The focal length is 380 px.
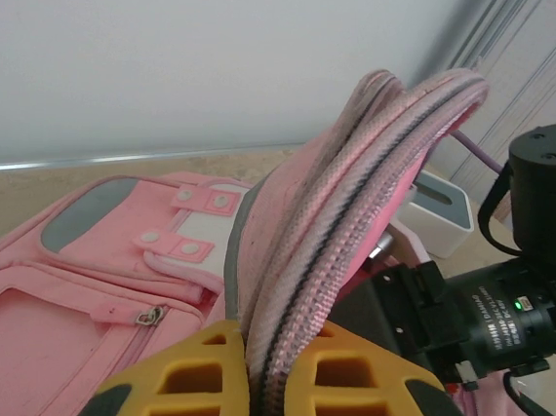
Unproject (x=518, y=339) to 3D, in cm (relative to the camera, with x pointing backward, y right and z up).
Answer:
(-20.5, 12.6, -6.9)

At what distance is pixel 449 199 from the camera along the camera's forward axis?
58.4 cm

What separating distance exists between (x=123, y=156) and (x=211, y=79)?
0.172m

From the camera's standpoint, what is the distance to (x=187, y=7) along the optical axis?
0.457 m

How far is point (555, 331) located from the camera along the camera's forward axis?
206 mm

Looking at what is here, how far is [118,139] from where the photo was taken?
0.534m

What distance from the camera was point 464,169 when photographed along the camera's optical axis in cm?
82.0

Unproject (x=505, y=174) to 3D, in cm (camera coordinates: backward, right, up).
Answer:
(-21.3, 12.5, 1.8)

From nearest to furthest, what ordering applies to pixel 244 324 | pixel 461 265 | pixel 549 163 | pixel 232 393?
pixel 232 393 → pixel 244 324 → pixel 549 163 → pixel 461 265

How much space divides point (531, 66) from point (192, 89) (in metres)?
0.611

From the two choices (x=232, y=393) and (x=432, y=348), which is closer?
(x=232, y=393)

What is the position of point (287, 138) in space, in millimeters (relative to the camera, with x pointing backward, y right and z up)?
(-745, 18, 136)

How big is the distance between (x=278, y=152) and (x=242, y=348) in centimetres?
56.5

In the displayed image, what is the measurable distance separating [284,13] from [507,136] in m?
0.503

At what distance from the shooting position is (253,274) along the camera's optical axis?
89 millimetres

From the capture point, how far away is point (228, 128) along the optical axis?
0.639 m

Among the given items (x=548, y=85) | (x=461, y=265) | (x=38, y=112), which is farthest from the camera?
(x=548, y=85)

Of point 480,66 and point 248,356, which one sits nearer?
point 248,356

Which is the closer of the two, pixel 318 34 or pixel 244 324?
pixel 244 324

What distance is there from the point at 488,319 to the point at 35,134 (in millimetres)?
514

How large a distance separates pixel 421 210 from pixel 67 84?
485 millimetres

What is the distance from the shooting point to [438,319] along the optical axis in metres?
0.194

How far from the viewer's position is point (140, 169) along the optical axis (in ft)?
1.568
